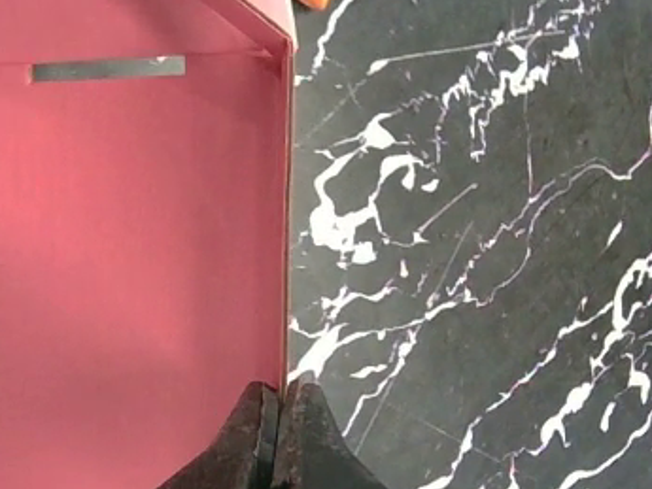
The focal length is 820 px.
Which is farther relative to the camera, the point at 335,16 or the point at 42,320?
the point at 335,16

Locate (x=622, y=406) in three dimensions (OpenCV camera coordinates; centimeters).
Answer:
(11.3, 6.2, 30.8)

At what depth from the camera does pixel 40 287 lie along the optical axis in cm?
17.2

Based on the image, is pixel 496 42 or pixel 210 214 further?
pixel 496 42

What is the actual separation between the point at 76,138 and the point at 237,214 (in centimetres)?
3.8

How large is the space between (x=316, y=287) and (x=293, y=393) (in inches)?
4.02

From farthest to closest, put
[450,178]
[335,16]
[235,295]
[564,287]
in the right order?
[564,287] → [450,178] → [335,16] → [235,295]

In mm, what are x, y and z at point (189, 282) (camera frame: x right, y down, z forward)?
(-27, 8, 162)

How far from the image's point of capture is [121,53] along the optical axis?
16.3 centimetres

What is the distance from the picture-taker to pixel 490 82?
25.9cm

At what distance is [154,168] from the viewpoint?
0.535 feet

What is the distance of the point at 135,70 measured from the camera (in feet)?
0.535

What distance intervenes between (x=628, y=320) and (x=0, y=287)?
8.83 inches

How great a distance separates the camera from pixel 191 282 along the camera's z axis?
0.162m

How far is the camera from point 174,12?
0.516 ft

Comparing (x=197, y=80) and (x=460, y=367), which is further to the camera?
(x=460, y=367)

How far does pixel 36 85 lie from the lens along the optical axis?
6.67 inches

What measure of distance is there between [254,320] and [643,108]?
19.8cm

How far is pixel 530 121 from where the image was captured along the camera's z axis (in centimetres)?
26.8

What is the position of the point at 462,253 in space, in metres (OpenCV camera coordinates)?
(0.043, 0.003, 0.260)

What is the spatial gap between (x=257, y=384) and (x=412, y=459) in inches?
5.26

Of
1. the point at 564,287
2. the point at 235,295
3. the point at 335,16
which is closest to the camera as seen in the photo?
the point at 235,295

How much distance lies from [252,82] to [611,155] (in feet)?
0.580
